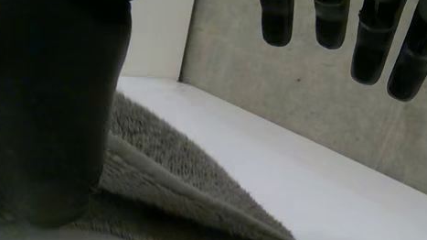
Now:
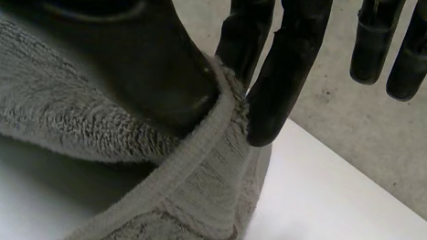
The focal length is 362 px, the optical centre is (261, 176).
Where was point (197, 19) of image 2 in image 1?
[341, 125]
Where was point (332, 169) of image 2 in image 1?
out of view
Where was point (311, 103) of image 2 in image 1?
out of view
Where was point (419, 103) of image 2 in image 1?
out of view
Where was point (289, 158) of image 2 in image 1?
out of view
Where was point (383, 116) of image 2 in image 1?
out of view
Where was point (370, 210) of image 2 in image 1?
out of view
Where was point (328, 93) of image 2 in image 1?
out of view
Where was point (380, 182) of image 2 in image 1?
out of view
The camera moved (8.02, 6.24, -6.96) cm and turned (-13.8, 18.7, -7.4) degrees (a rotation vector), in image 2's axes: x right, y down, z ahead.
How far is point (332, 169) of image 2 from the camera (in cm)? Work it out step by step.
Match in image 1: out of view, so can't triangulate
Depth by eye ≈ 55.6 cm
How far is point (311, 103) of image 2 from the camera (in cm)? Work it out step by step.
Match in image 1: out of view, so can't triangulate
Depth by eye ≈ 65.1 cm
